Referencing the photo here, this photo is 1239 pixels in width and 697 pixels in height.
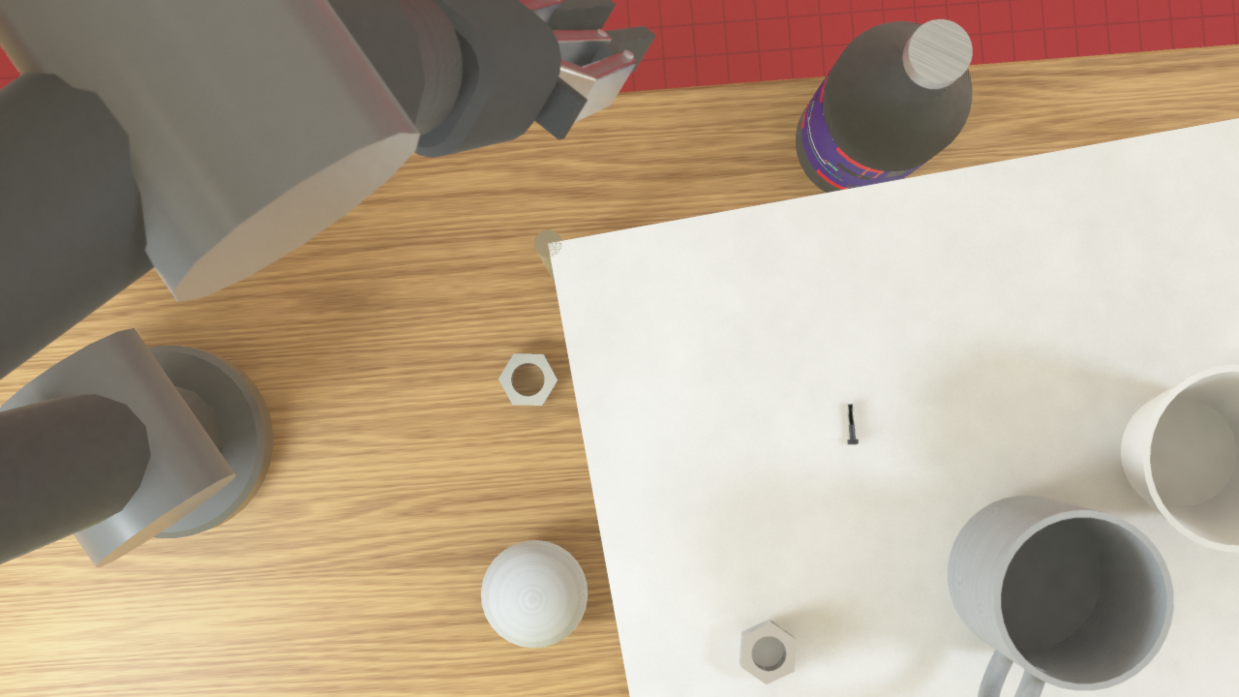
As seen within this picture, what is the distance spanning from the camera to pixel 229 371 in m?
1.10

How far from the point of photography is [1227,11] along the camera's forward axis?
1.91 meters

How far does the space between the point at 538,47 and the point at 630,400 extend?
243 mm

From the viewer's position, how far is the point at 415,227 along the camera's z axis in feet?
3.72

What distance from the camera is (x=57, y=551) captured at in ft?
3.71

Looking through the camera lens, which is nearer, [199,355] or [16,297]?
[16,297]

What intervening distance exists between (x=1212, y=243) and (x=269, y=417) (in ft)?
1.90

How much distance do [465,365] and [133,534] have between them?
263 millimetres

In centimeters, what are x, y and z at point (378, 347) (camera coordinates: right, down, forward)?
(-15.3, -0.1, 113.3)

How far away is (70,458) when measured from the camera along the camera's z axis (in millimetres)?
865

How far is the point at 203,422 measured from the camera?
3.470ft

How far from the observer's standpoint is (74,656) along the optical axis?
3.700ft

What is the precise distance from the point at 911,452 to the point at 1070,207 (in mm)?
142

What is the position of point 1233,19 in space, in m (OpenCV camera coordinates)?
(0.658, -0.352, 1.908)

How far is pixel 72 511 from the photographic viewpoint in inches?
34.11

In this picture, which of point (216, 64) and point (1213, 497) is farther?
point (1213, 497)

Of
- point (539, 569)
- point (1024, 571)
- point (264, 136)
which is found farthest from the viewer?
point (539, 569)
